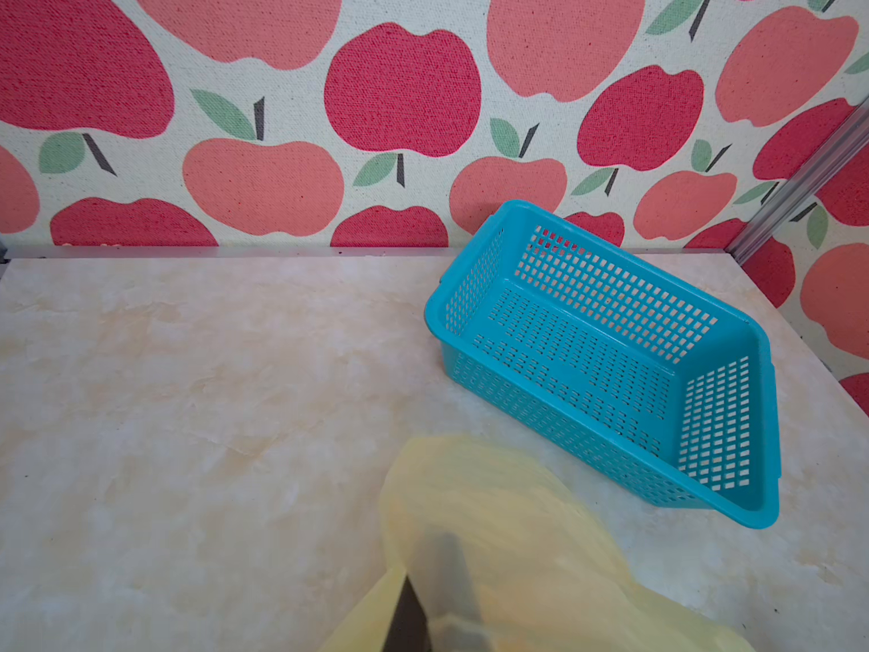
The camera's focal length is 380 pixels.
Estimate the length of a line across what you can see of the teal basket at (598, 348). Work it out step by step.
Physical span ≈ 35.8 cm
Opposite edges: (444, 274), (779, 452)
Apparent span = √((779 - 444)² + (452 - 274)²) = 379 px
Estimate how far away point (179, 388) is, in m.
0.396
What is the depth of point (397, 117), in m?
0.465
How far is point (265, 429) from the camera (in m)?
0.388
